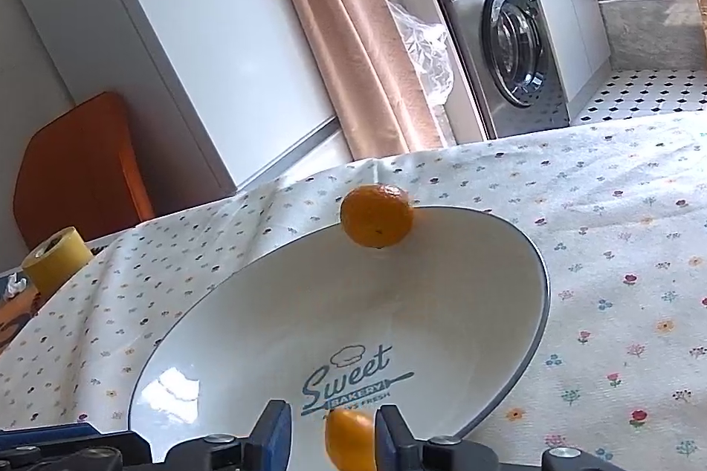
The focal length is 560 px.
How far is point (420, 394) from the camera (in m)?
0.237
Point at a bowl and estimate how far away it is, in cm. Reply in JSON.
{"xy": [430, 325], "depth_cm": 27.4}
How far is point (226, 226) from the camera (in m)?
0.520
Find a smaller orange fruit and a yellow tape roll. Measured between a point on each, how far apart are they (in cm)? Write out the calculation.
Smaller orange fruit: pixel (377, 212), depth ≈ 30.8 cm
Yellow tape roll: pixel (62, 255), depth ≈ 57.2 cm
Gap across the image ≈ 32.5 cm
Depth gap = 57.2 − 30.8 = 26.4 cm
Straight-line distance = √(gap across the image² + depth gap²) = √(32.5² + 26.4²) = 41.9 cm
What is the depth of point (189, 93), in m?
0.992
